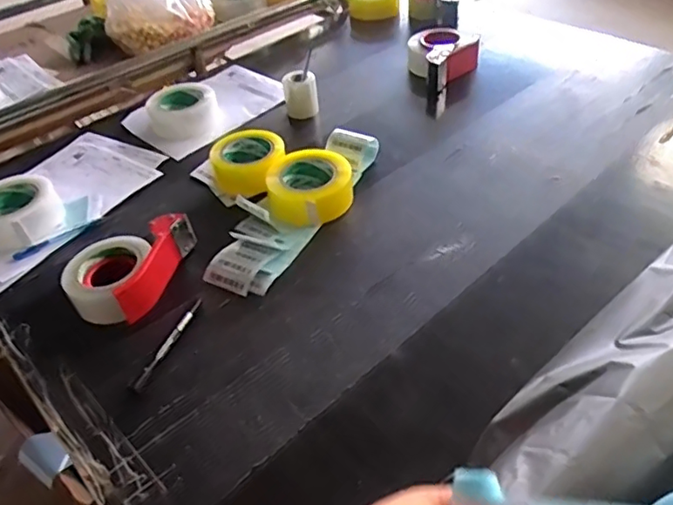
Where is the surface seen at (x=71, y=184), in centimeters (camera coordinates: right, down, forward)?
(-44.7, -11.5, 96.9)

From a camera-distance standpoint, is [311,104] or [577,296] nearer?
[577,296]

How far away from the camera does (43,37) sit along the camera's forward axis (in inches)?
51.76

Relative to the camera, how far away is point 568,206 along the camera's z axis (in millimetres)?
818

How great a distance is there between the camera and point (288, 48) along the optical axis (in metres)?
1.399

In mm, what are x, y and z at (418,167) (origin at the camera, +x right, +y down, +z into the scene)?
(130, -134, 911)

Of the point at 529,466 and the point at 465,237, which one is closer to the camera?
the point at 529,466

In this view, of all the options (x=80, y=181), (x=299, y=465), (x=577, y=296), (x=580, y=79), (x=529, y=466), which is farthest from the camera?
(x=580, y=79)

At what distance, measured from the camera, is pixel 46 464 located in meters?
1.017

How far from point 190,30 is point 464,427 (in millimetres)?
981

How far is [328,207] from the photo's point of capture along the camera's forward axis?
0.823 metres

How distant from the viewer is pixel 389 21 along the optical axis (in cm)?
143.1

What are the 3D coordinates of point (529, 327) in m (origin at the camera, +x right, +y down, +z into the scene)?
(0.220, 0.086, 0.656)

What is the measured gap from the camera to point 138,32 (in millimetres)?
1171

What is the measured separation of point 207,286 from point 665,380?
20.61 inches

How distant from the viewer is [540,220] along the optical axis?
80.2 cm

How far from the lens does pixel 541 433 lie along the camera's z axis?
1.586ft

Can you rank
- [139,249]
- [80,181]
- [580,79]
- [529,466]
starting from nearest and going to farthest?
[529,466]
[139,249]
[80,181]
[580,79]

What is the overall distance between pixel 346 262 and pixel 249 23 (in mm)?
762

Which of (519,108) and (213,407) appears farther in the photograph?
(519,108)

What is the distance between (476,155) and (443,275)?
0.284 m

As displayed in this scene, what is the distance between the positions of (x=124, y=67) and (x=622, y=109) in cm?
92.4

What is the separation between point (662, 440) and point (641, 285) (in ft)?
0.641
